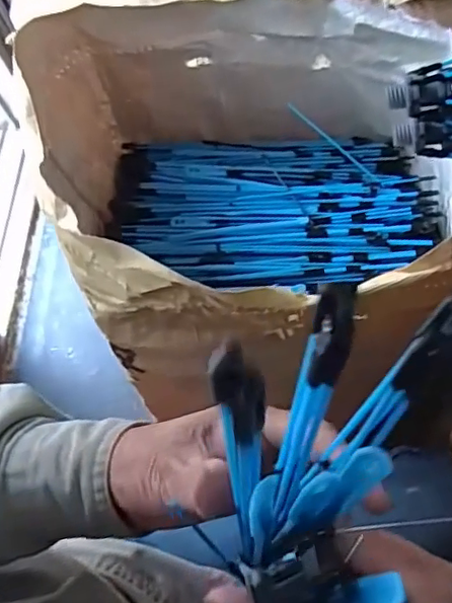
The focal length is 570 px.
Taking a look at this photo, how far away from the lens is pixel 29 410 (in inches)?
13.09

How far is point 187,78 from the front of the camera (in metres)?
0.65

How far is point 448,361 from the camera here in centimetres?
91.1

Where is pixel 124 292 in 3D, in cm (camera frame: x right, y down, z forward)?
(-8.1, -0.8, 48.6)

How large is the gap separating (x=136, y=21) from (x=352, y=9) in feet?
0.70

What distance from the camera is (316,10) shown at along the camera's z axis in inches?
21.89

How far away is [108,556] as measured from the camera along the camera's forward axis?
0.42 m

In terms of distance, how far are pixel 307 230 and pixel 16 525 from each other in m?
0.37

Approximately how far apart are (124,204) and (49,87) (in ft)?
0.43

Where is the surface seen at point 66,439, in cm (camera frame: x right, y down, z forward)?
(-7.7, 6.8, 30.3)

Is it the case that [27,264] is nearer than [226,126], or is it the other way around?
[226,126]

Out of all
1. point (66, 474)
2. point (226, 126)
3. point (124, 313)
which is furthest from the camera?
point (226, 126)

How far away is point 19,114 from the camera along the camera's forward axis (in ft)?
4.93

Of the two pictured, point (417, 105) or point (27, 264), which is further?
point (27, 264)

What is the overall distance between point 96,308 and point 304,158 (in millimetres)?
302

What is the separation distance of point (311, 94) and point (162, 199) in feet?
0.70

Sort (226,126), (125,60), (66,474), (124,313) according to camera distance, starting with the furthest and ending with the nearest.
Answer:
(226,126) → (125,60) → (124,313) → (66,474)

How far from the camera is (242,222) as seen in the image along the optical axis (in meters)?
0.59

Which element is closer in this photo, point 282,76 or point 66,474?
point 66,474

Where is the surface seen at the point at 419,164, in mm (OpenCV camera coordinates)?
(231, -164, 656)

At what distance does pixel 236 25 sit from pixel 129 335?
0.34 metres

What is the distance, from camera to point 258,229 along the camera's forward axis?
0.58 m

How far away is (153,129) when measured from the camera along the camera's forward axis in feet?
2.35
